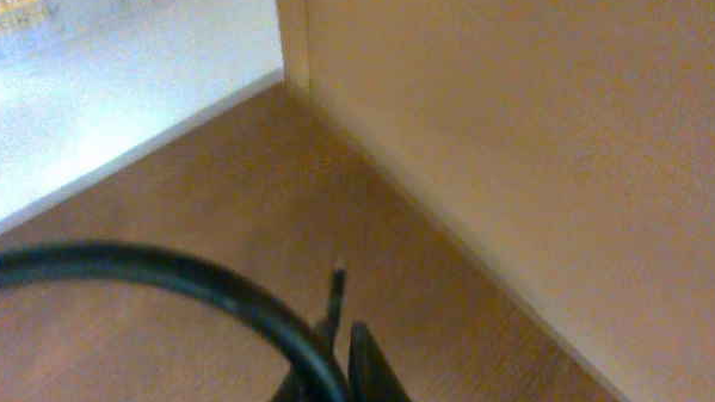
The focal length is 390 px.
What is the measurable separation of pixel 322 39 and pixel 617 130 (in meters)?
0.277

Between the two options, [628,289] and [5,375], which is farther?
[5,375]

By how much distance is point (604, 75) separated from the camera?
0.198 meters

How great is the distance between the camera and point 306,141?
420 millimetres

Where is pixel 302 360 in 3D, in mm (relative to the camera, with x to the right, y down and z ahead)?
(-9, 27, 65)

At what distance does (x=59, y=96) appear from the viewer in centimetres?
29.2

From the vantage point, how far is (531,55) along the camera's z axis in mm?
222

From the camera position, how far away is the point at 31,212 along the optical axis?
0.346 metres

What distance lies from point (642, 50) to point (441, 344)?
25.0cm

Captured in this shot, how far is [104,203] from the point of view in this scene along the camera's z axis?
0.362 m

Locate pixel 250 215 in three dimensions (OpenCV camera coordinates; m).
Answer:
(-0.104, 0.014, 0.370)

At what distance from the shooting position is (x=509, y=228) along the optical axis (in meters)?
0.326

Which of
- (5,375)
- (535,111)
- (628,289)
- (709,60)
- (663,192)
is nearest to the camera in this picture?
(709,60)

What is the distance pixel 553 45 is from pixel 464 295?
8.70 inches

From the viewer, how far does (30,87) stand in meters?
0.273

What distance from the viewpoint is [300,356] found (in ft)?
0.212

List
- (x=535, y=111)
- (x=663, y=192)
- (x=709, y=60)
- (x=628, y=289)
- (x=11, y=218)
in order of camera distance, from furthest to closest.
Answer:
1. (x=11, y=218)
2. (x=628, y=289)
3. (x=535, y=111)
4. (x=663, y=192)
5. (x=709, y=60)

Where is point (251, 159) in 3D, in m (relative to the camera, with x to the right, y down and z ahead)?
(-0.111, -0.044, 0.402)

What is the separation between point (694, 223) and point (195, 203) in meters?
0.372

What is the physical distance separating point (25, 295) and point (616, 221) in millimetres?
449

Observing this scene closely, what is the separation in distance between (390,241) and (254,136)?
0.186 metres

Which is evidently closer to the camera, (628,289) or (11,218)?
(628,289)

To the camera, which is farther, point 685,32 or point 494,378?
point 494,378
